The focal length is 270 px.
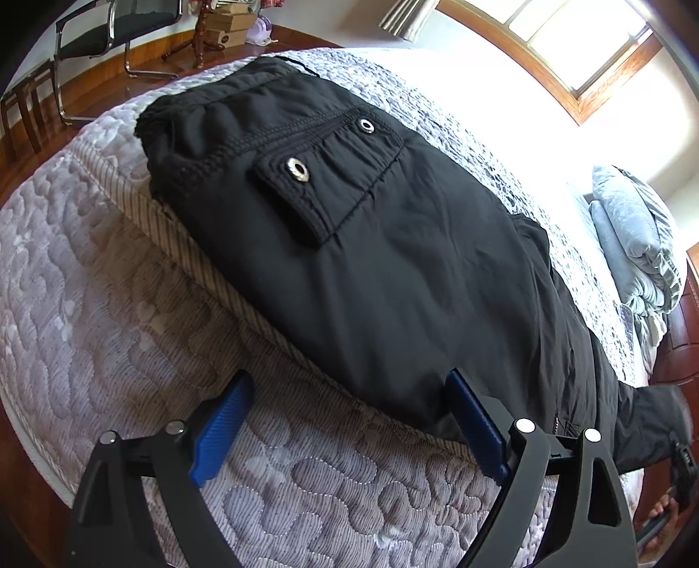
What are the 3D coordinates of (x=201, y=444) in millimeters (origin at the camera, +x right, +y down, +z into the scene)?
(-45, 45, 63)

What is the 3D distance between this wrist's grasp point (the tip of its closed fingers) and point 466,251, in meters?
0.10

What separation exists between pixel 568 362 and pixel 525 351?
7.9cm

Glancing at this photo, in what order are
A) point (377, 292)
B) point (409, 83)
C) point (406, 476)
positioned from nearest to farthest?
1. point (377, 292)
2. point (406, 476)
3. point (409, 83)

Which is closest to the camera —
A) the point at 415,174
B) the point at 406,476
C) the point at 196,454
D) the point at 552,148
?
the point at 196,454

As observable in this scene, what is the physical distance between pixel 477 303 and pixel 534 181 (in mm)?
794

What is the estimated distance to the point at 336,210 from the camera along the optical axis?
0.337 feet

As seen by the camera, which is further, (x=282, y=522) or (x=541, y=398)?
(x=541, y=398)

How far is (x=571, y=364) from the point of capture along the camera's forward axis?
0.17 meters

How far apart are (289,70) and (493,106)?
1225mm

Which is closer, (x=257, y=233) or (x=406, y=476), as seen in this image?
(x=257, y=233)

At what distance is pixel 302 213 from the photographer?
8.9 centimetres

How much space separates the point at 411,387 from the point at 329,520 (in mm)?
87

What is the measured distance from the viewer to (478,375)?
0.408 feet

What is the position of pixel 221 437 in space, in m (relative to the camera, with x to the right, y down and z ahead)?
(-0.045, 0.049, 0.077)

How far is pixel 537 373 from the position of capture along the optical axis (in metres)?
0.14

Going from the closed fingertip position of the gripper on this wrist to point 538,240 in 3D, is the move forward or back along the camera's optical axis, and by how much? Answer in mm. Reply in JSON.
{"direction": "forward", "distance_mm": 94}

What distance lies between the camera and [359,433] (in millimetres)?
133

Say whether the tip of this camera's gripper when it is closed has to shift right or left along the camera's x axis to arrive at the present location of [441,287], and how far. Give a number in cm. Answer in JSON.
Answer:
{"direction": "right", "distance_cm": 4.7}

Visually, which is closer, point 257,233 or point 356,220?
point 257,233

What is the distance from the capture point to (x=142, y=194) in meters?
0.12

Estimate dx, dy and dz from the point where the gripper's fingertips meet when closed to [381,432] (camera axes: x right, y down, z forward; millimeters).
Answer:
(18, 42, 7)

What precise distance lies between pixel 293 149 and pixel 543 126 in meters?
2.08

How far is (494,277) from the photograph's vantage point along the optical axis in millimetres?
157

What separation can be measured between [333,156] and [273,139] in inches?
1.24

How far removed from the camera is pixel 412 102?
1.254ft

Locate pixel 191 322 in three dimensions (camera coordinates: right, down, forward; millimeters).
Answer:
(-78, 12, 115)
